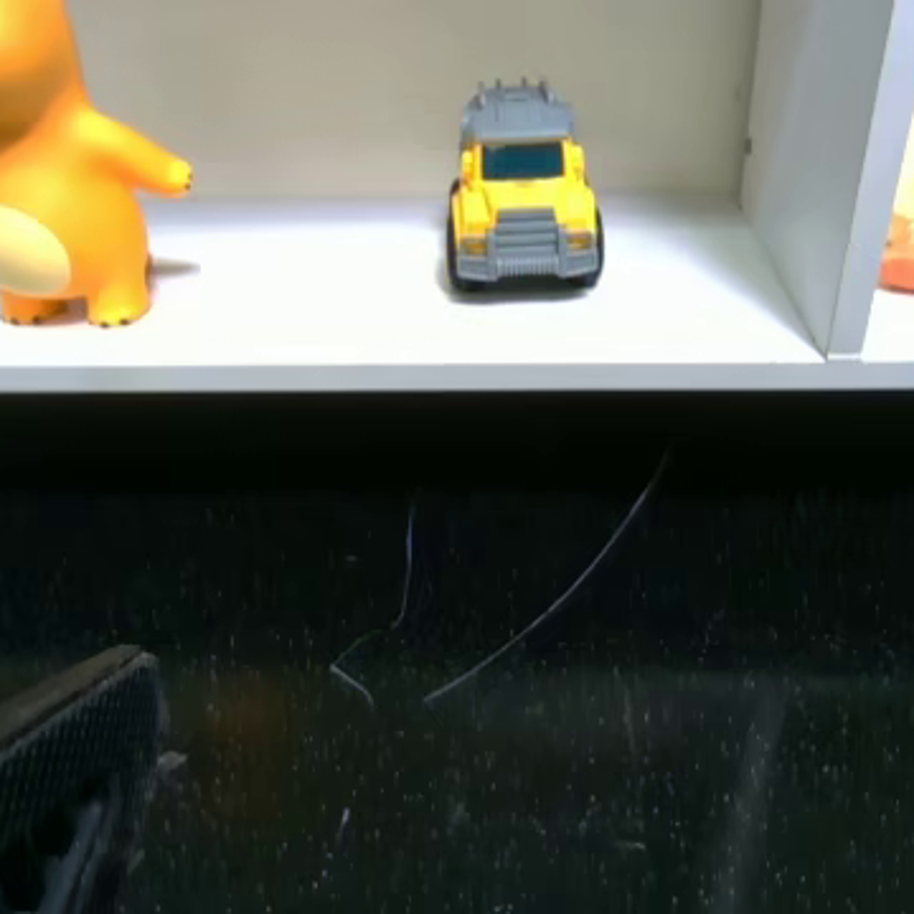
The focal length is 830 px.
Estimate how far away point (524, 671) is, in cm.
30.3
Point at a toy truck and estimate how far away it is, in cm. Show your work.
Position in the image: (521, 227)
Edge pixels: (453, 186), (587, 186)
Size in the image = 587 − 453 = 134 px
Actual size ≈ 5.3 cm
Distance from the camera = focal length × actual size / size in the image = 830 × 5.3 / 134 = 32.8 cm
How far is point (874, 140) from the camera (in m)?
0.253
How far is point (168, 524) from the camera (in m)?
0.388
